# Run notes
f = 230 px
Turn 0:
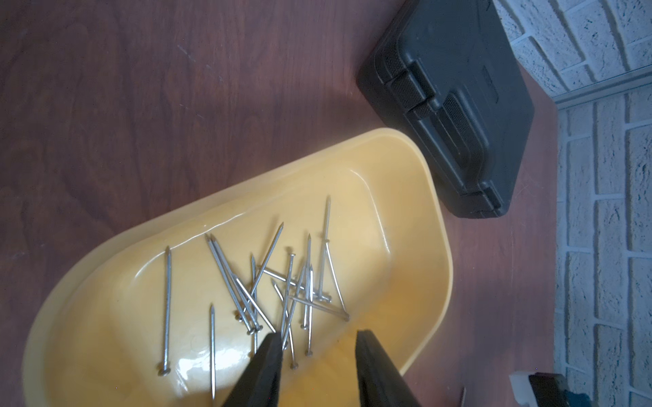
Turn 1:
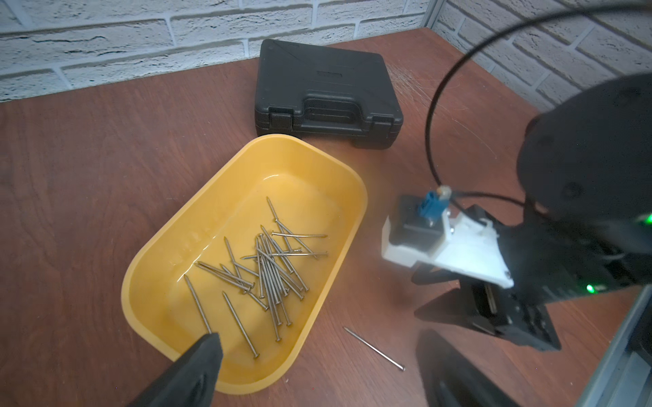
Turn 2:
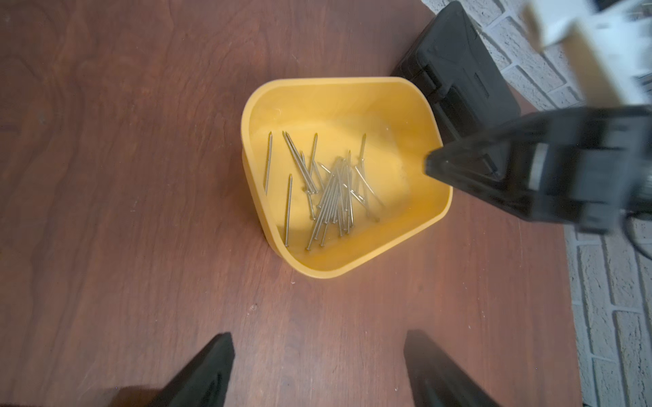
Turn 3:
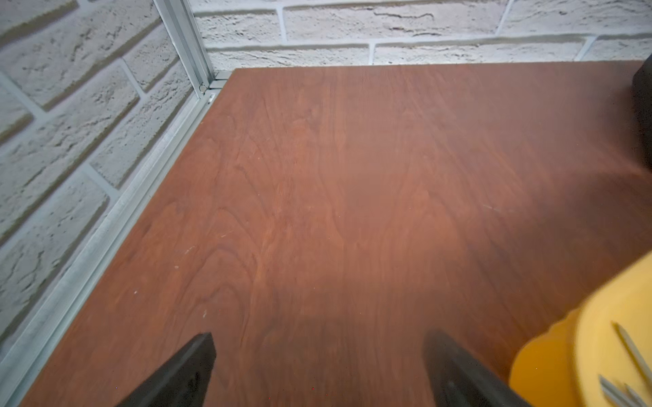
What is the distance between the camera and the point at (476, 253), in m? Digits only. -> 0.169
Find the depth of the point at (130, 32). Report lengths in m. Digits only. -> 0.261
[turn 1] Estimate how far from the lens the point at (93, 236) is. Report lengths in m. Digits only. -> 0.272
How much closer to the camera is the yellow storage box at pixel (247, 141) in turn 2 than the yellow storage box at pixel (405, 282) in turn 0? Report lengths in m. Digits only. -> 0.044
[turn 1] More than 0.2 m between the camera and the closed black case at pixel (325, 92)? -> yes
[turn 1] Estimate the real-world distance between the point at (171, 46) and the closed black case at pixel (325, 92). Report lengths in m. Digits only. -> 0.320
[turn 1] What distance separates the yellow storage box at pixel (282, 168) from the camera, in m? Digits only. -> 0.339
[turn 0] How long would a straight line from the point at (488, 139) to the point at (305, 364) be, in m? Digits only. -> 0.282
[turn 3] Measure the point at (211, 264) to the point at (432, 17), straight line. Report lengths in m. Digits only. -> 0.421
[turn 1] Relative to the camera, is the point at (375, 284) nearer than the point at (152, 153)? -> yes
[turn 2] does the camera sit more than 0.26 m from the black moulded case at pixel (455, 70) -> yes
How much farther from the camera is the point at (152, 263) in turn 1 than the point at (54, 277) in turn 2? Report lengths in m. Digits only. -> 0.050
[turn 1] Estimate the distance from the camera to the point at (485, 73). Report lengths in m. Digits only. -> 0.614
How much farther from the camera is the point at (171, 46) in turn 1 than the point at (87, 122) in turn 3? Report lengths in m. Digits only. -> 0.211
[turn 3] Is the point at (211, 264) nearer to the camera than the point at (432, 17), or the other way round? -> point at (211, 264)
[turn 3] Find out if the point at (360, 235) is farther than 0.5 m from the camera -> no
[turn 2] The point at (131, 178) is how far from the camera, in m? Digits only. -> 0.193
